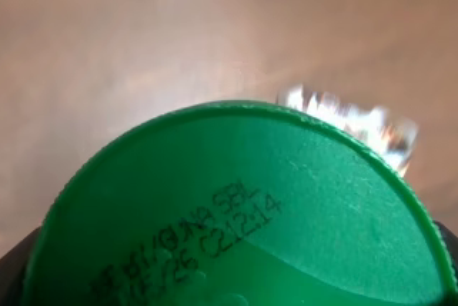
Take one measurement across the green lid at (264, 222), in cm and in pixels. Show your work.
True span ≈ 5.8 cm
Edges: (44, 222), (431, 222)
Span in pixels = 431 − 44 = 387 px
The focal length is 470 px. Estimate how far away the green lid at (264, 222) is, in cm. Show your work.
Distance from the camera = focal length × true span ÷ span in pixels = 470 × 5.8 ÷ 387 = 7.0 cm
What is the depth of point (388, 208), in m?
0.07
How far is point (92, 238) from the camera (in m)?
0.07
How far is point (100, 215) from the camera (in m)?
0.07
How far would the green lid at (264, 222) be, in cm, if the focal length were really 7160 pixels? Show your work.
Distance from the camera = focal length × true span ÷ span in pixels = 7160 × 5.8 ÷ 387 = 107.3 cm
